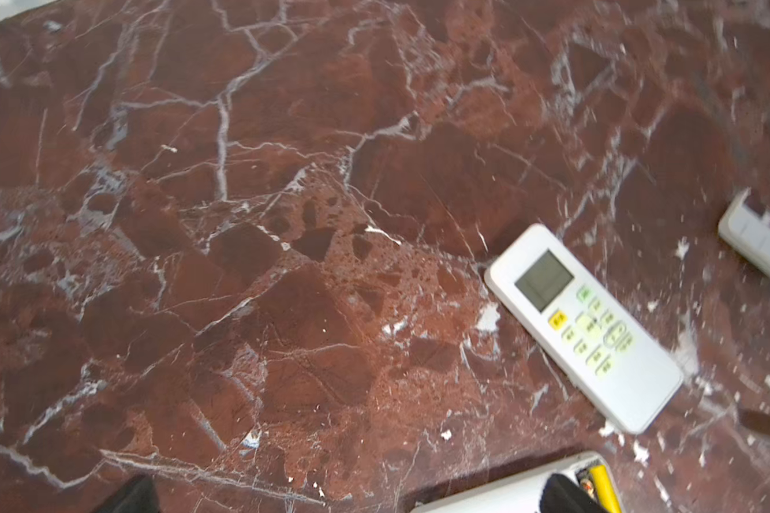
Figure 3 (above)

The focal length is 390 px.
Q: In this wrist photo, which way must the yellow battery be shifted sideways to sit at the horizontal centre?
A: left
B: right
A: A
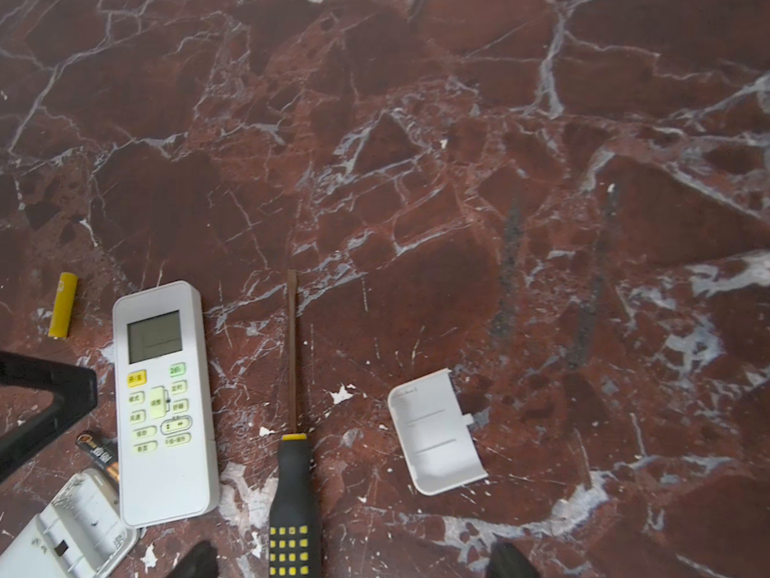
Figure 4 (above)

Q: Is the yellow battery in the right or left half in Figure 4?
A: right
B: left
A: B
